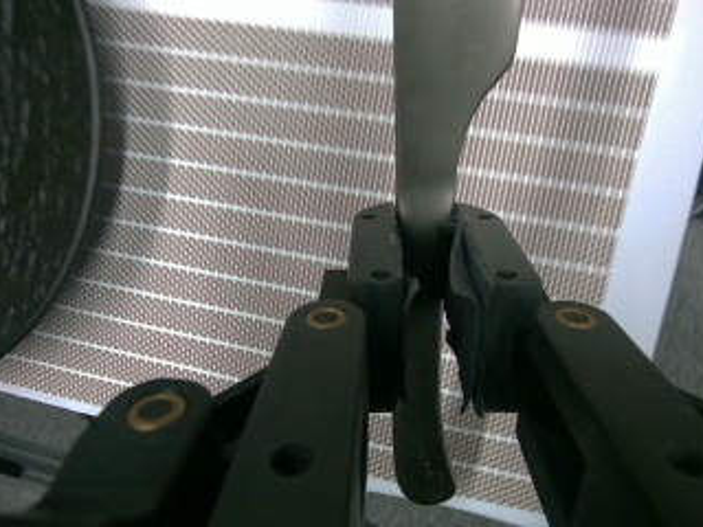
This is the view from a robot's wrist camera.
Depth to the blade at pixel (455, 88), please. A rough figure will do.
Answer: 9 cm
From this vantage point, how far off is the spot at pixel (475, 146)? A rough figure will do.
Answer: 16 cm
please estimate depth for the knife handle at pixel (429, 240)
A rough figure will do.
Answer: 10 cm
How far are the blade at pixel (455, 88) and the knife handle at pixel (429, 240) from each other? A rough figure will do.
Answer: 3 cm
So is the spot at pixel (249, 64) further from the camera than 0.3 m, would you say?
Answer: no
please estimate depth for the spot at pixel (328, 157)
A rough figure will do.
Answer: 17 cm
